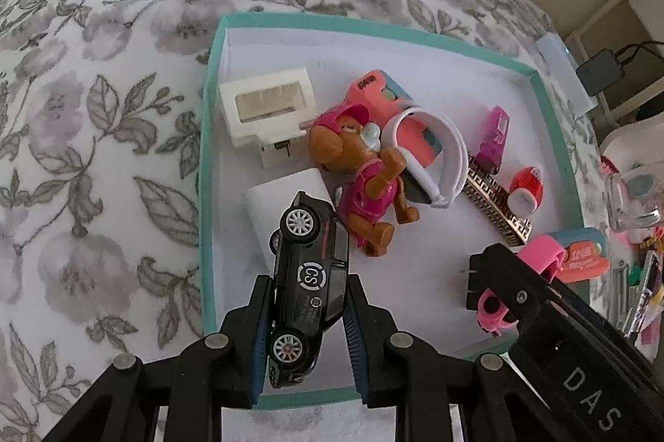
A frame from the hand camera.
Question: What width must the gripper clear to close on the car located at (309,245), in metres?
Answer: 0.024

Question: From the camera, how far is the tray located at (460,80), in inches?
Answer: 8.6

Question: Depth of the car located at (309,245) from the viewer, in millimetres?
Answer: 105

